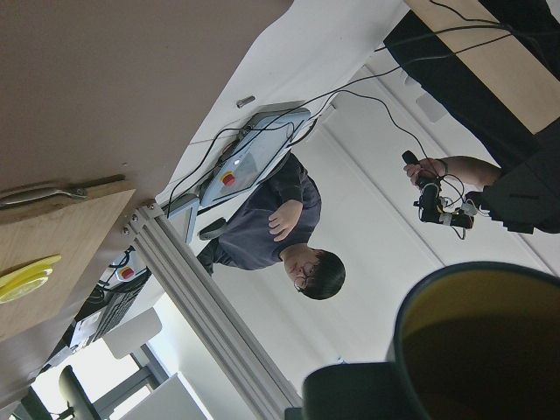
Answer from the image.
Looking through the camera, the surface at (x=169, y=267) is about 53.7 centimeters away.
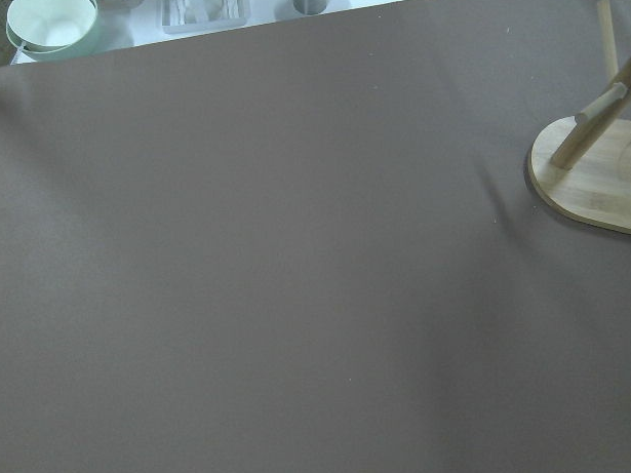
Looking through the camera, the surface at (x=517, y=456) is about 41.5 centimeters away.
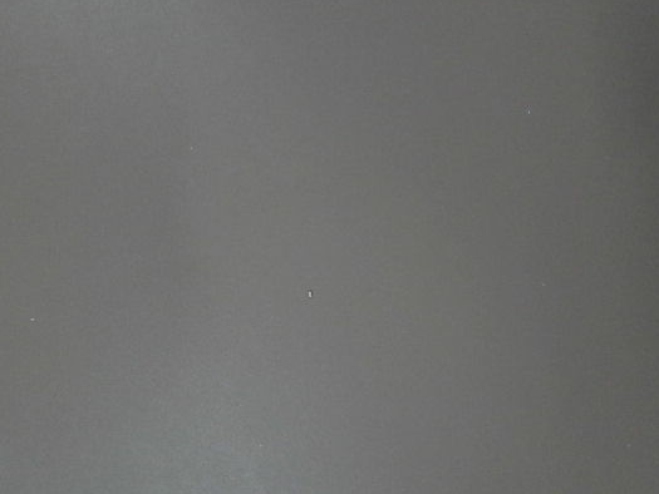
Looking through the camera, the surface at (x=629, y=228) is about 31.6 centimeters away.
